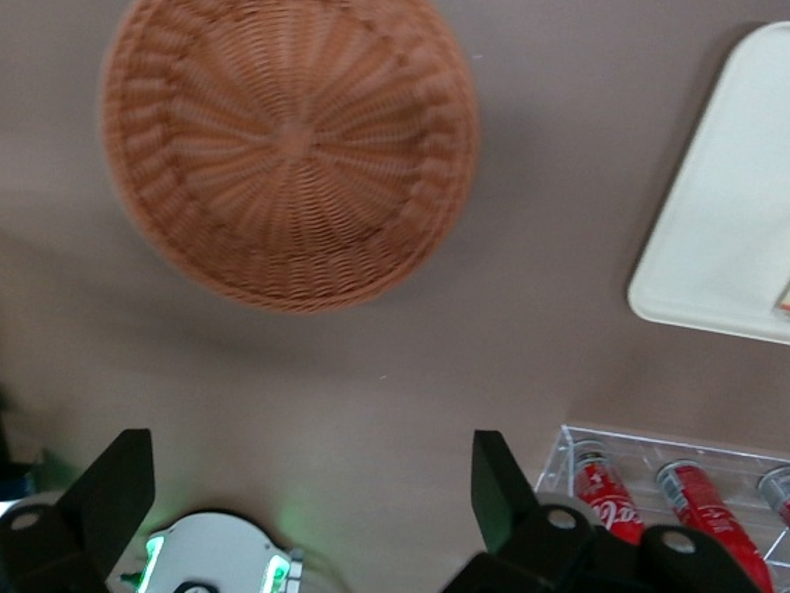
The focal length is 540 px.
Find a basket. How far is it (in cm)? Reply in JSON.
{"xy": [290, 111], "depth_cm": 45.4}
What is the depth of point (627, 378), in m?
0.56
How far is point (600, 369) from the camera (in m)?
0.56
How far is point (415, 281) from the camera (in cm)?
52.6
